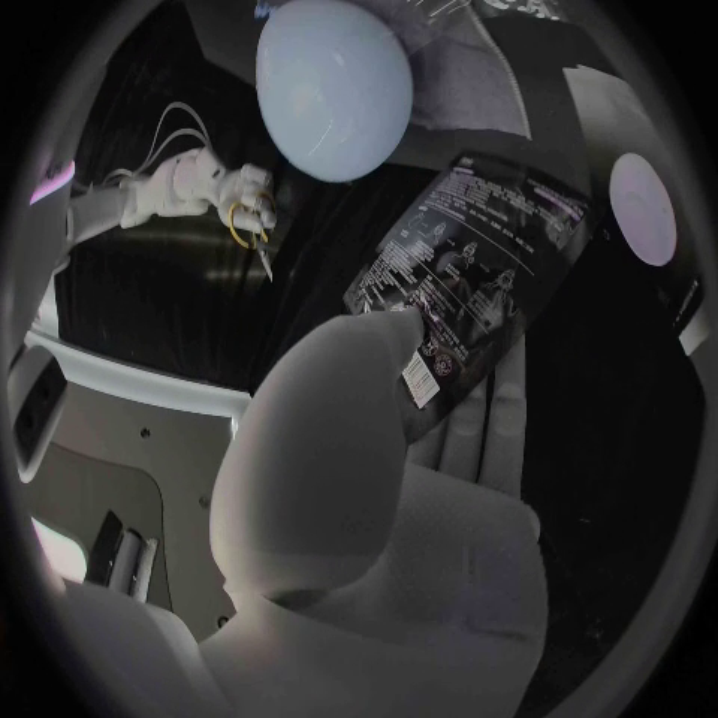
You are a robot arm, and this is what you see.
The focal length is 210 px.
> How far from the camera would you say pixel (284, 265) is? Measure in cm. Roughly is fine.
roughly 126 centimetres
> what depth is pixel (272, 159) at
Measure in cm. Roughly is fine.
roughly 89 centimetres
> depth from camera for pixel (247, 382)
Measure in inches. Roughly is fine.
roughly 63 inches
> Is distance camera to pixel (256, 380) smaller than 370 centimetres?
yep
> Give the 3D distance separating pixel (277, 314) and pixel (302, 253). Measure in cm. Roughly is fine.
roughly 40 centimetres
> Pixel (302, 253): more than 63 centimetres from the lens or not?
yep
